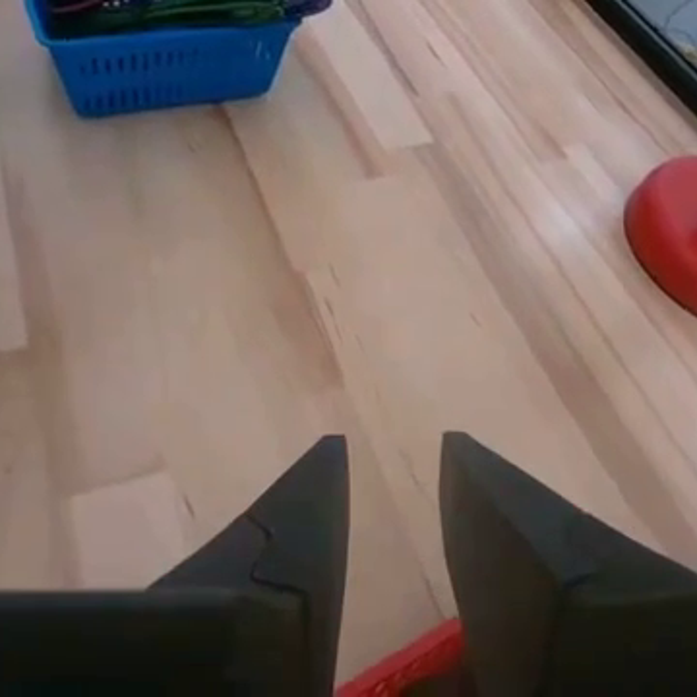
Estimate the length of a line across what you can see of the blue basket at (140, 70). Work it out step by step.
Physical span ≈ 13.4 cm
Edges: (52, 58), (274, 76)
Span in the image = sqrt((274 - 52)^2 + (76 - 58)^2) = 223 px
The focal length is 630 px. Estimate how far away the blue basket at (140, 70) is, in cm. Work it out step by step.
Depth = focal length * physical span / span in the image = 630 * 13.4 / 223 = 37.9 cm
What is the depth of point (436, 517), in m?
0.284
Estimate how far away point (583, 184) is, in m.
0.439
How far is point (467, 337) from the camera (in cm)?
34.5
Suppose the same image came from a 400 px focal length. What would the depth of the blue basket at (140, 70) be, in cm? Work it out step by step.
Depth = focal length * physical span / span in the image = 400 * 13.4 / 223 = 24.0 cm
